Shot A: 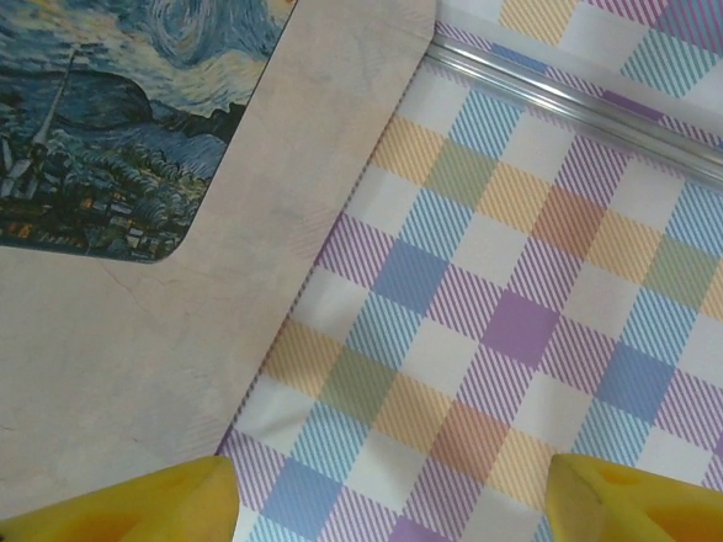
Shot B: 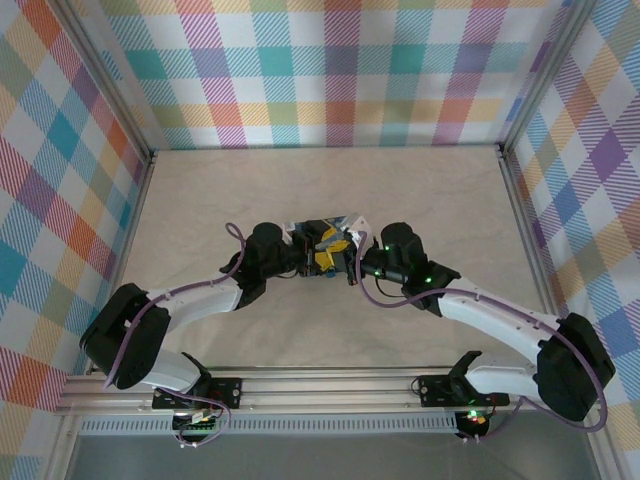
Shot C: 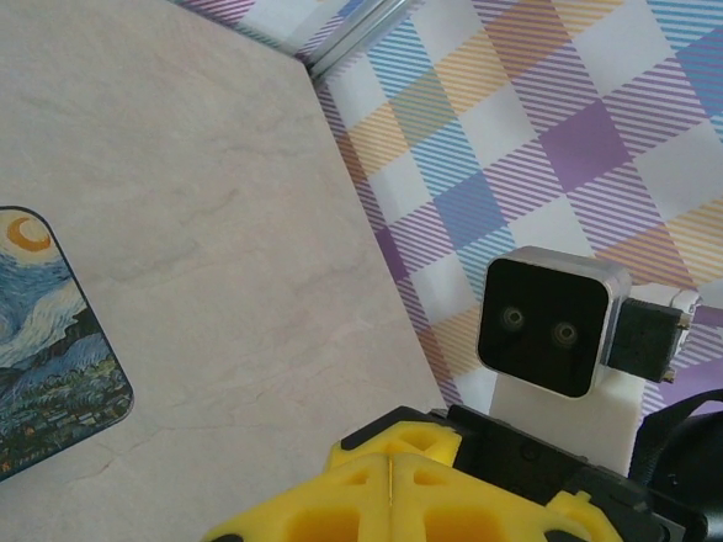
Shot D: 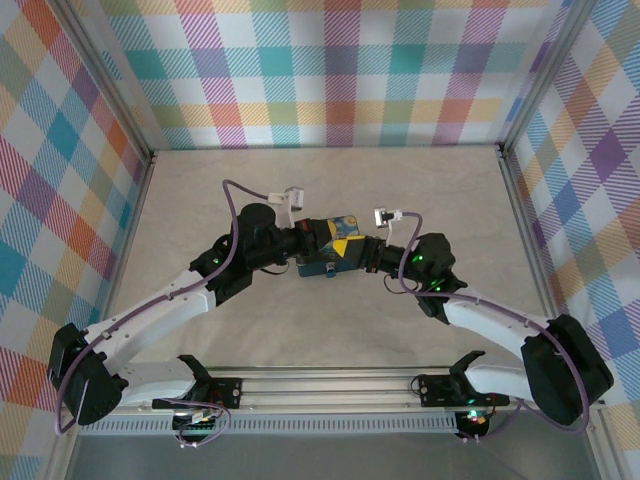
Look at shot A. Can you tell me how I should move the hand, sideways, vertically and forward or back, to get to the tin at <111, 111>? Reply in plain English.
Estimate: 0.068 m to the left, 0.062 m up and 0.058 m forward.
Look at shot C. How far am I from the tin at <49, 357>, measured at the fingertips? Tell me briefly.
Estimated at 0.227 m.
